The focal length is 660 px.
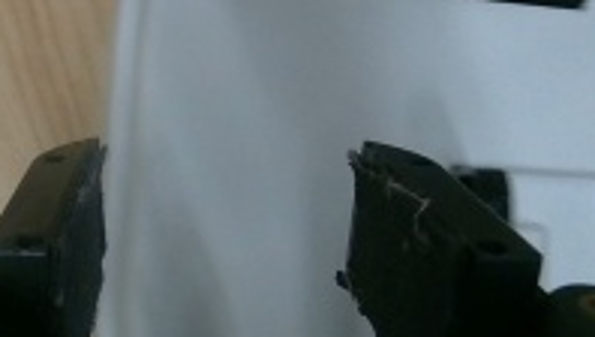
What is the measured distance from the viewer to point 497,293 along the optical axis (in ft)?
0.253

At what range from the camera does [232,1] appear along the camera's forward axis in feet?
0.522

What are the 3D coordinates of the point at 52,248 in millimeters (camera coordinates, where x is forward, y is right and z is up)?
(71, -28, -9)

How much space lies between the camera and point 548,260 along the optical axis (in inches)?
7.75

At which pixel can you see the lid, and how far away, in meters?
[235,197], 0.160 meters

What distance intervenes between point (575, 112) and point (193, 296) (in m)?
0.115

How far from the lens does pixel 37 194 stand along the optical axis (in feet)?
0.273

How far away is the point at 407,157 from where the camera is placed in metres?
0.102

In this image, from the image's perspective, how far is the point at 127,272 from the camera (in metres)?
0.152

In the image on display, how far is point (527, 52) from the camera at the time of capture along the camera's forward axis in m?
0.189

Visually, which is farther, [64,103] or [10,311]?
[64,103]

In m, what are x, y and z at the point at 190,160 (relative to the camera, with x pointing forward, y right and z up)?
(0.156, -0.026, 0.002)

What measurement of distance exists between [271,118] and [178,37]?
3.0 centimetres

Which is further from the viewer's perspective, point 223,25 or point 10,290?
point 223,25

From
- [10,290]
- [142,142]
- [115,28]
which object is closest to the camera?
[10,290]

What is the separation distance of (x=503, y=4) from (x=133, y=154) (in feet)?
0.346

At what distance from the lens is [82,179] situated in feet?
0.291

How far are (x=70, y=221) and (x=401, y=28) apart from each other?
0.118m
